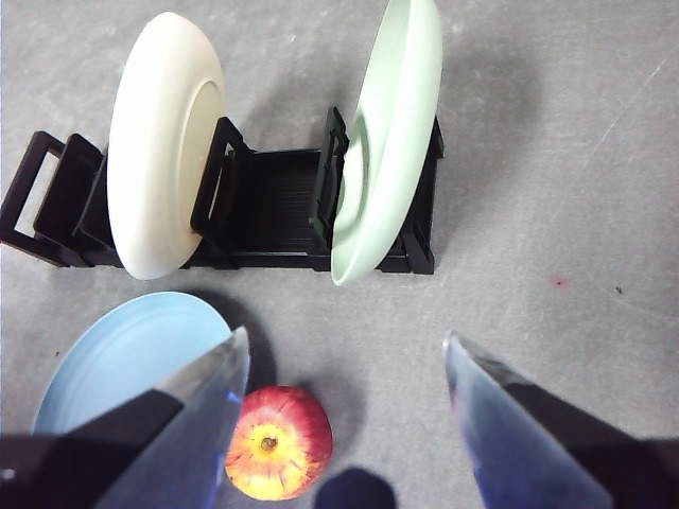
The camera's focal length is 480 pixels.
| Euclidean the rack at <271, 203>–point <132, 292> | 15.9 cm |
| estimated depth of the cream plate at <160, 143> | 28.9 cm |
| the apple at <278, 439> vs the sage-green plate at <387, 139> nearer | The sage-green plate |
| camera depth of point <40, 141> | 47.4 cm |
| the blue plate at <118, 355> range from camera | 42.4 cm |
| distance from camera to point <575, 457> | 7.4 cm |
